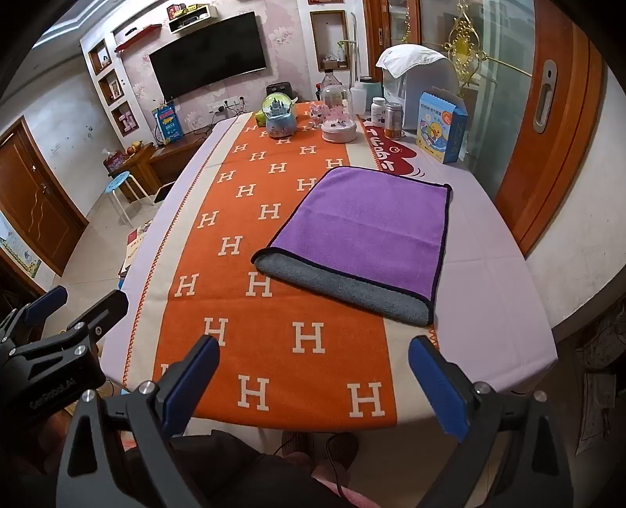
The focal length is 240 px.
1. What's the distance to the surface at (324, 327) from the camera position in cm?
roughly 33.3cm
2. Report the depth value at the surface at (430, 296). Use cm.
roughly 33.2cm
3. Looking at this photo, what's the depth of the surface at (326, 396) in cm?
roughly 27.7cm
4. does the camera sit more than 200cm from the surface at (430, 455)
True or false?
false
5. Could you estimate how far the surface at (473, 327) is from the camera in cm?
roughly 29.8cm
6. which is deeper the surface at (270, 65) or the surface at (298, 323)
the surface at (270, 65)
